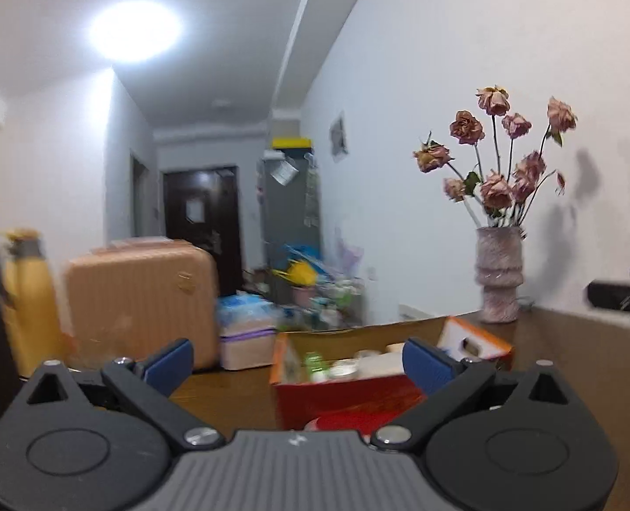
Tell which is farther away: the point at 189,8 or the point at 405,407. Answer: the point at 189,8
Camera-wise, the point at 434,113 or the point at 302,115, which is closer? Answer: the point at 434,113
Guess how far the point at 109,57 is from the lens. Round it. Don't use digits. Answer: two hundred seven centimetres
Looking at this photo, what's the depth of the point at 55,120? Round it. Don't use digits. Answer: two hundred sixteen centimetres
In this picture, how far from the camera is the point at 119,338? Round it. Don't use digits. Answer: fifty centimetres
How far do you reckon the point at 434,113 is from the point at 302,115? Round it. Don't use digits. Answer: two hundred sixty-four centimetres
